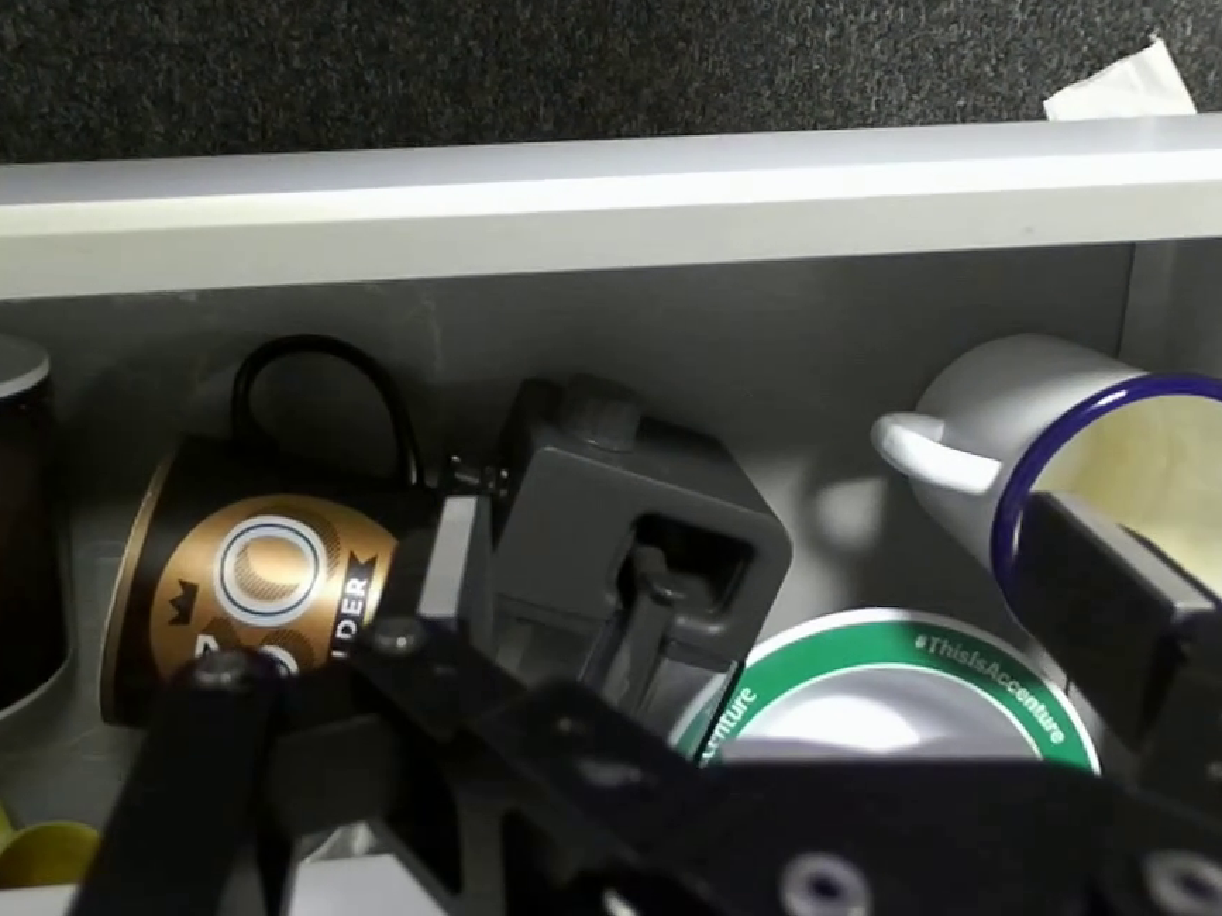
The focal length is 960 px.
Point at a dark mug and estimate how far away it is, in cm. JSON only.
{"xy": [281, 540], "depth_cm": 26.9}
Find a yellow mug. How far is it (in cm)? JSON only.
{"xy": [24, 857], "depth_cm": 33.1}
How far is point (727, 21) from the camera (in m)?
0.969
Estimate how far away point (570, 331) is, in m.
0.323
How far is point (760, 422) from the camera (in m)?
0.344
